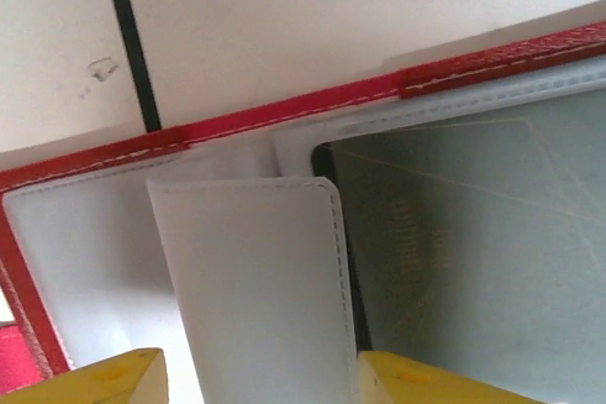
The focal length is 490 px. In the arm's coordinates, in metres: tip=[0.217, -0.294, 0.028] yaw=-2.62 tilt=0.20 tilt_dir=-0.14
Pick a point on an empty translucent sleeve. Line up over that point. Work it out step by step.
Empty translucent sleeve: at (256, 303)
Going straight down, the gripper lands at: (262, 366)
Gap right in the picture ~ -0.001 m
Gap up in the picture ~ 0.014 m
Picture right, in the arm's axes = (cos(yaw), sin(yaw)) = (cos(-2.62), sin(-2.62)) = (-0.867, -0.498)
Picture up, in the arm's axes = (-sin(yaw), cos(yaw)) = (0.498, -0.867)
Move = gap right * picture right + gap up * picture up = -0.001 * (-0.867, -0.498) + 0.014 * (0.498, -0.867) = (0.008, -0.012) m
New position = tip + move = (0.217, -0.294) + (0.008, -0.012) = (0.225, -0.306) m
Length of the move = sqrt(0.008**2 + (-0.012)**2) = 0.014 m
Lined up before the move (within 0.02 m)? 0.014 < 0.02, so yes
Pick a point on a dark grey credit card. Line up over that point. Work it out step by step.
Dark grey credit card: at (491, 255)
Going straight down, the gripper lands at: (262, 366)
Gap right in the picture ~ 0.042 m
Gap up in the picture ~ 0.023 m
Picture right, in the arm's axes = (cos(yaw), sin(yaw)) = (cos(-2.62), sin(-2.62)) = (-0.867, -0.498)
Picture up, in the arm's axes = (-sin(yaw), cos(yaw)) = (0.498, -0.867)
Move = gap right * picture right + gap up * picture up = 0.042 * (-0.867, -0.498) + 0.023 * (0.498, -0.867) = (-0.025, -0.041) m
New position = tip + move = (0.217, -0.294) + (-0.025, -0.041) = (0.192, -0.335) m
Length of the move = sqrt((-0.025)**2 + (-0.041)**2) = 0.048 m
Lined up before the move (within 0.02 m)? 0.048 >= 0.02, so no
